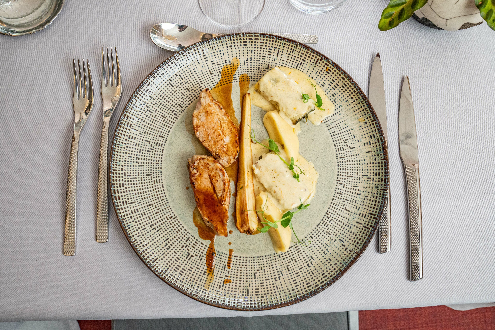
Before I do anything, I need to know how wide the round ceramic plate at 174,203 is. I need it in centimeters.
30.3

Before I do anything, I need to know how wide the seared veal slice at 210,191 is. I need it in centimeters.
3.8

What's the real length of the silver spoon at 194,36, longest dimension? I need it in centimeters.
18.8

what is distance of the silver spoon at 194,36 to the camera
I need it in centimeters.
39.2

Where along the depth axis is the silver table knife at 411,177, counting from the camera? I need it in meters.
0.390

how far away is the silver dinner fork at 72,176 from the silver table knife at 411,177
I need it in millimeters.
370

